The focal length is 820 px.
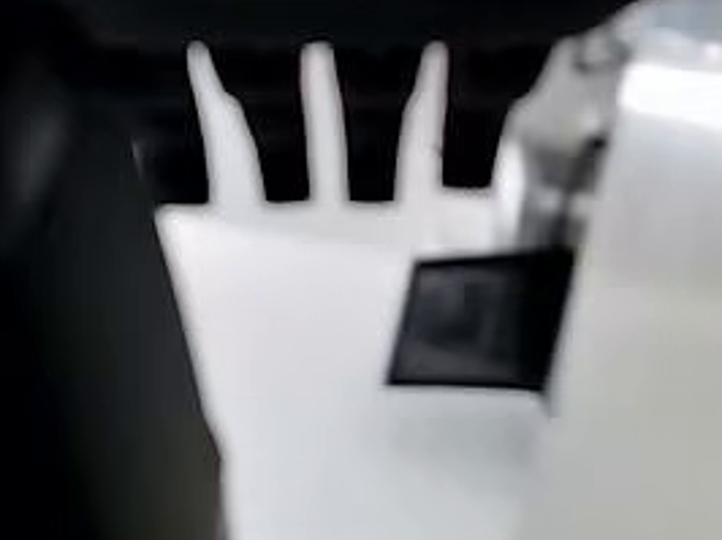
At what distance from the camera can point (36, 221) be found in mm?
63

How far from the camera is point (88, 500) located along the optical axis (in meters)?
0.069

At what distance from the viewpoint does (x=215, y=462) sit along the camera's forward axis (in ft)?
0.301

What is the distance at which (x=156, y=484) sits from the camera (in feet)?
0.251

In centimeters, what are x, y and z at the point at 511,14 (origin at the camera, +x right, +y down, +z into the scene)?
(1.2, -2.1, 6.6)

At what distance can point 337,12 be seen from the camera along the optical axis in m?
0.065

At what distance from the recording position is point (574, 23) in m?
0.068

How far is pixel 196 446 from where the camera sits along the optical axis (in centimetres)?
8.6

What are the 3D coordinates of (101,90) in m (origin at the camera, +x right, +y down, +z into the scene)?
(-0.023, -0.016, 0.072)

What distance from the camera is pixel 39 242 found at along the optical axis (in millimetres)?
63

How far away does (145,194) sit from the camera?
8.1 centimetres
